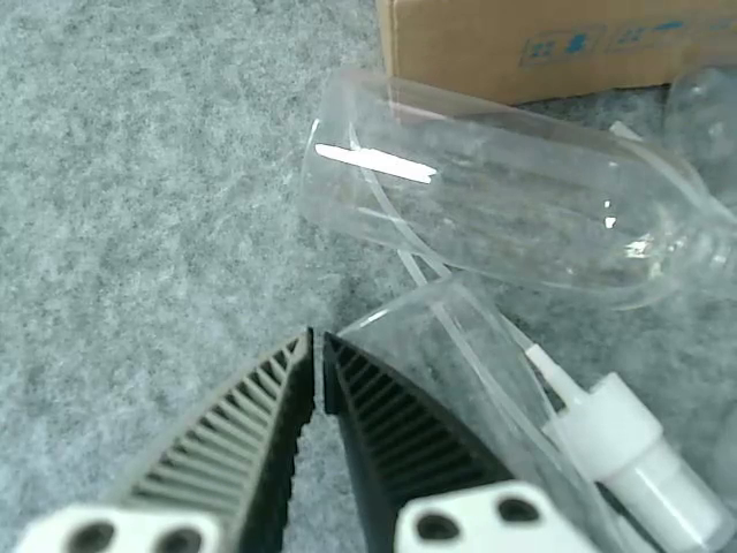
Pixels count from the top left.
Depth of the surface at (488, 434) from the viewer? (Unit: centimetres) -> about 14.1 centimetres
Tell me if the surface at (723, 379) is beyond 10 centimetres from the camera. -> yep
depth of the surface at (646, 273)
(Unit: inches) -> about 5.7 inches
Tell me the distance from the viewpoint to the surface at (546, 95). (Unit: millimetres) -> about 165 millimetres
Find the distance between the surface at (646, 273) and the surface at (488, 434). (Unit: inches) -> about 2.4 inches
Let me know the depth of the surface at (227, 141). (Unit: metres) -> about 0.182 metres
